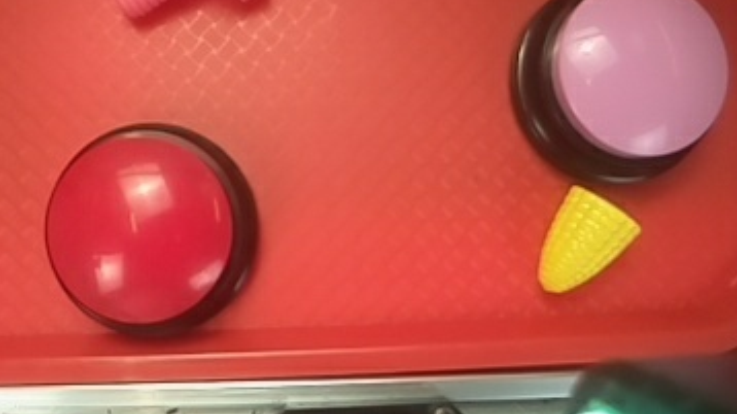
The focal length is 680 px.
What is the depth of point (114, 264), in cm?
25.4
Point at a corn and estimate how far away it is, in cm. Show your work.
Position in the image: (589, 239)
Edges: (558, 293), (610, 202)
Apparent span = √((610 - 558)² + (293 - 202)²) = 105 px
True span ≈ 4.2 cm
Depth = focal length × true span / apparent span = 680 × 4.2 / 105 = 27.2 cm
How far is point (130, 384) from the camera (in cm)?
28.0
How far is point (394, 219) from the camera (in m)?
0.287
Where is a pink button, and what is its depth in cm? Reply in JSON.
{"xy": [637, 75], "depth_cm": 26.1}
